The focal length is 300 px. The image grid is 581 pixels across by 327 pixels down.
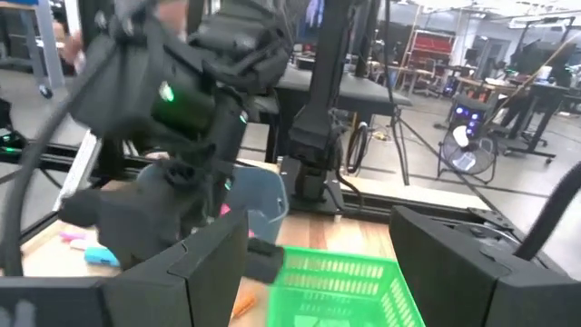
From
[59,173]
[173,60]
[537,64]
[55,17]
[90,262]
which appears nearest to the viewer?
[173,60]

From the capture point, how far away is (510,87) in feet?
12.308

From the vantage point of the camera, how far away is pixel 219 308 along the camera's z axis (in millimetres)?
76

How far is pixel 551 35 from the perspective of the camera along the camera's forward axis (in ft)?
12.341

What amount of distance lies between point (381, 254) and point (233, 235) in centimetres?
40.8

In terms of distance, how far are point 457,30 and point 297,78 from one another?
13.545 ft

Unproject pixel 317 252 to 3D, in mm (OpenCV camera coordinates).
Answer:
(30, 102, 344)

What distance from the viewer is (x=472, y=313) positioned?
0.064 m

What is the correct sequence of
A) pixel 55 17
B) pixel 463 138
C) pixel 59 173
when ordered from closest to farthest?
1. pixel 59 173
2. pixel 463 138
3. pixel 55 17

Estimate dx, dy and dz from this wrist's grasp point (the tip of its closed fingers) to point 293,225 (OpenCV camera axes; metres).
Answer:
(-0.007, 0.081, 0.370)

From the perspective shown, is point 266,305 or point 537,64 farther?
point 537,64

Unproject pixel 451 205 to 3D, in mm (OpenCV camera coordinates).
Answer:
(321, 82, 584)

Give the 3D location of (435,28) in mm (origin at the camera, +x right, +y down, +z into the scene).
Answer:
(1997, -1890, 4038)

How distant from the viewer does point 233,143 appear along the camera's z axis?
0.252 metres

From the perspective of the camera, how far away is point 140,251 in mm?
192

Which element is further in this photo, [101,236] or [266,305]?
[266,305]

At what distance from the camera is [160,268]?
0.201 ft

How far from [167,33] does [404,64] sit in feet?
15.082

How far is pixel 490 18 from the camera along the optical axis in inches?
153.80

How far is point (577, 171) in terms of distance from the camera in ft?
1.166

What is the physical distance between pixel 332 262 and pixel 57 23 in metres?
4.618

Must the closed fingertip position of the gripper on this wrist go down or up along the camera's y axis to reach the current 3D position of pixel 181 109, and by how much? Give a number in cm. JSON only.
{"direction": "up", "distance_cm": 5.6}

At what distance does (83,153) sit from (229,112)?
359 millimetres

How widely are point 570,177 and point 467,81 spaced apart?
4.473m

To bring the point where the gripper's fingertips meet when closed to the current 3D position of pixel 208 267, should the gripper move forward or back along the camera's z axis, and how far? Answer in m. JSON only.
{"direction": "back", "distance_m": 0.041}

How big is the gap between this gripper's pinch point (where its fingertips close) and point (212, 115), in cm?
15.0
